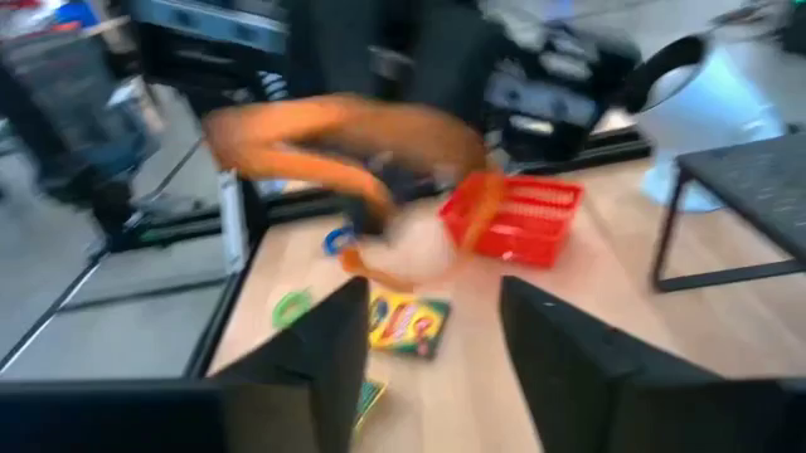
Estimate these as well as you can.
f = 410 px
side offset from the fingertips to the red plastic bin at (x=524, y=238) ... 13 centimetres right
the red plastic bin at (x=524, y=238) along-axis offset from the fingertips ... 33 centimetres
